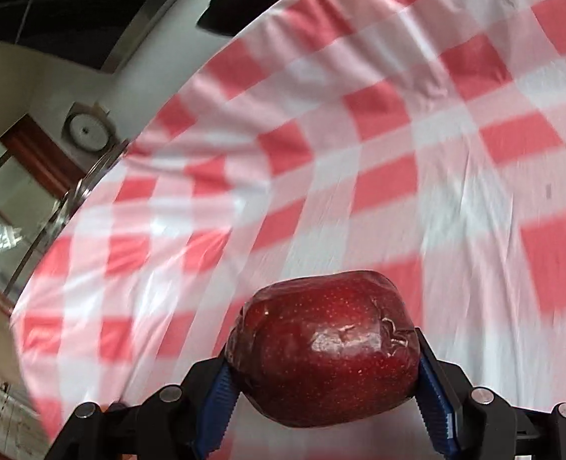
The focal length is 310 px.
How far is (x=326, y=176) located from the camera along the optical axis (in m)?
0.30

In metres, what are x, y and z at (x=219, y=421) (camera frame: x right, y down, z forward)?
(-0.021, 0.056, 0.078)

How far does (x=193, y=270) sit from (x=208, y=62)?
23.8cm

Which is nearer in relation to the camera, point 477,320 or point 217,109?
point 477,320

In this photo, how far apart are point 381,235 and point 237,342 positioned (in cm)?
13.0

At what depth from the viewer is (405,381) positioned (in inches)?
3.18

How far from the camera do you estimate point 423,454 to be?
8.7cm

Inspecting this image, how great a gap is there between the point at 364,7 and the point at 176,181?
0.31 m

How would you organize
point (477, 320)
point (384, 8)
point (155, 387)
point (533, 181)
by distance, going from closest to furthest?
point (477, 320) < point (533, 181) < point (384, 8) < point (155, 387)

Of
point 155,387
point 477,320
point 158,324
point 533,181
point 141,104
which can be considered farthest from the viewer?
point 141,104

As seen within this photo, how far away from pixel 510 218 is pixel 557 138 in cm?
8.1

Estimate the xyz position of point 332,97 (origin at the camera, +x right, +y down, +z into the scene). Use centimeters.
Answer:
(4.6, -13.6, 29.2)

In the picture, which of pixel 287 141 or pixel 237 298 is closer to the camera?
pixel 237 298

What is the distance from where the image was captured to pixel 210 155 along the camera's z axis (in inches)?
15.07

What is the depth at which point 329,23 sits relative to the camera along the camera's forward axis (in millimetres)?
239

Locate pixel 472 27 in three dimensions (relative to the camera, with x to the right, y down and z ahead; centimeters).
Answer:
(15.5, -18.6, 19.0)

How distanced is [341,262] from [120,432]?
165mm

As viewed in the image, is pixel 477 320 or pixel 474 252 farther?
pixel 474 252

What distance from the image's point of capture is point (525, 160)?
14.6 centimetres

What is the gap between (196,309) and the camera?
0.30m

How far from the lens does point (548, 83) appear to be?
0.17m

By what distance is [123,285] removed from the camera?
0.34 m

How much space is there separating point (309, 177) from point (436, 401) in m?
0.27
